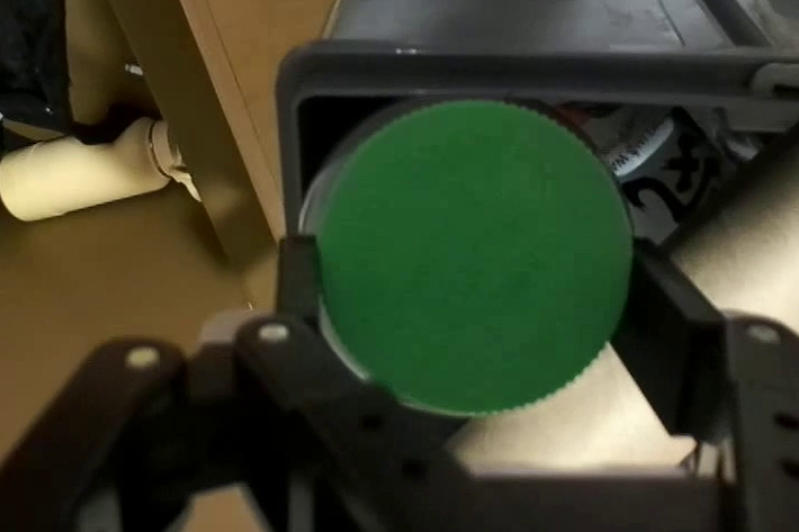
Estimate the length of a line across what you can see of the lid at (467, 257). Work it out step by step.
Physical size ≈ 6.0 cm
Edges: (467, 99), (467, 417)
Apparent size = 417 − 99 = 318 px
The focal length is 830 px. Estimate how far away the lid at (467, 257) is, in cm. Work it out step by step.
Distance from the camera = focal length × physical size ÷ apparent size = 830 × 6.0 ÷ 318 = 15.7 cm
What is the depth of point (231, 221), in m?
0.785
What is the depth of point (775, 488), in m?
0.084
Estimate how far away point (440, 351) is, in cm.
15.7
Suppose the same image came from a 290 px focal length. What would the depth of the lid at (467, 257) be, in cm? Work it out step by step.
Distance from the camera = focal length × physical size ÷ apparent size = 290 × 6.0 ÷ 318 = 5.5 cm
